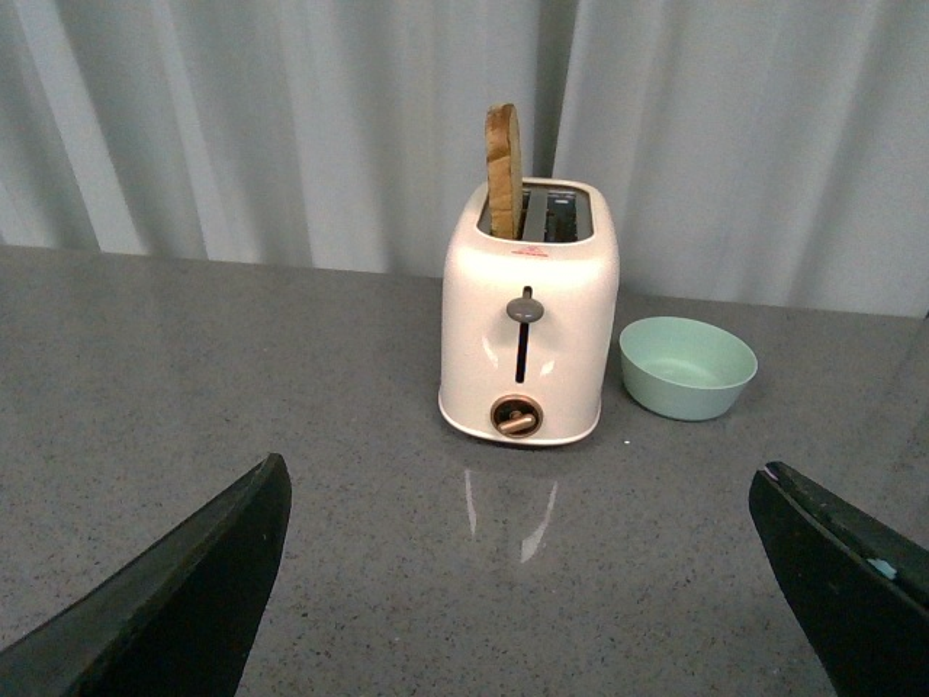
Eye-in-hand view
Q: Give your best guess for how wide the mint-green bowl is. Answer in inches.
A: approximately 4.5 in
Q: How wide is the white pop-up toaster, so I know how far to open the claw, in inches?
A: approximately 4.7 in
Q: Please report the distance between the lens and the brown slice. Answer in inches.
A: approximately 16.3 in
Q: Which is nearer to the camera, would you say: the mint-green bowl or the white pop-up toaster?
A: the white pop-up toaster
